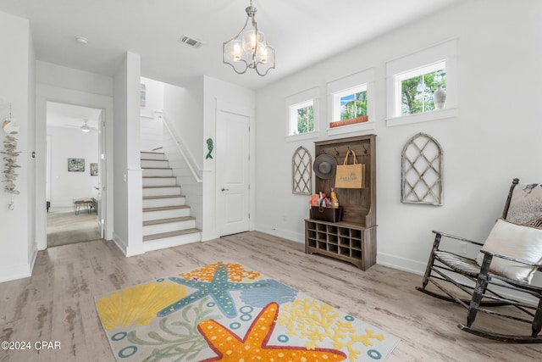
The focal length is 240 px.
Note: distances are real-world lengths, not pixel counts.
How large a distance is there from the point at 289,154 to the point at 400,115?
6.31ft

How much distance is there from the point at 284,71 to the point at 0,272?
4.47m

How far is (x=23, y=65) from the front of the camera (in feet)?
8.93

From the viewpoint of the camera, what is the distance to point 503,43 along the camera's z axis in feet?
7.54

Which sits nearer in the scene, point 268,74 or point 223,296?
point 223,296

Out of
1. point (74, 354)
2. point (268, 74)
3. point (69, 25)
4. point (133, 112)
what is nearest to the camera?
point (74, 354)

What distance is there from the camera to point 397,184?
3.03m

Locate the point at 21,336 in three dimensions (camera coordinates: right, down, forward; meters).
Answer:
(-1.77, 1.11, 1.74)

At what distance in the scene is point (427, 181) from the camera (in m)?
2.77

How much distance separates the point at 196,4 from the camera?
2520 millimetres

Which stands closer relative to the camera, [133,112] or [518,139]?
[518,139]

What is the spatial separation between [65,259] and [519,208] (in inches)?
201

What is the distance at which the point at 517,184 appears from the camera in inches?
85.0

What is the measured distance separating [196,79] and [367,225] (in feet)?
12.5

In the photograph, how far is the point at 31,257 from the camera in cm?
308

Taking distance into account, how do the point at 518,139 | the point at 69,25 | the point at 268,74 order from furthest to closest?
the point at 268,74
the point at 69,25
the point at 518,139

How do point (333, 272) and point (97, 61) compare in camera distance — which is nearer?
point (333, 272)

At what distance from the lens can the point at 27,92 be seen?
109 inches

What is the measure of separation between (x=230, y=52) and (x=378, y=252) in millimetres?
2909

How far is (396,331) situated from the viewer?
5.96 ft

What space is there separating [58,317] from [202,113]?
3.33 m

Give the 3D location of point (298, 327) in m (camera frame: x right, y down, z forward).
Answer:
(0.21, 1.11, 1.85)

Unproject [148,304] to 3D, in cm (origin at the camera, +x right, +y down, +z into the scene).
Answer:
(-109, 110, 217)
